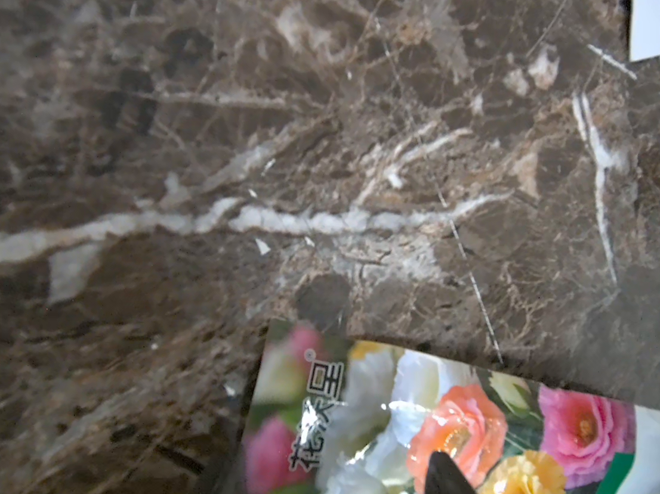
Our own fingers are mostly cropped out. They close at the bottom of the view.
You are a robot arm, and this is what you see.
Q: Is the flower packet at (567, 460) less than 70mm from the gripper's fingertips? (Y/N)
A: N
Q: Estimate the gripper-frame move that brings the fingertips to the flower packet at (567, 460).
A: right 76mm, down 27mm, forward 23mm
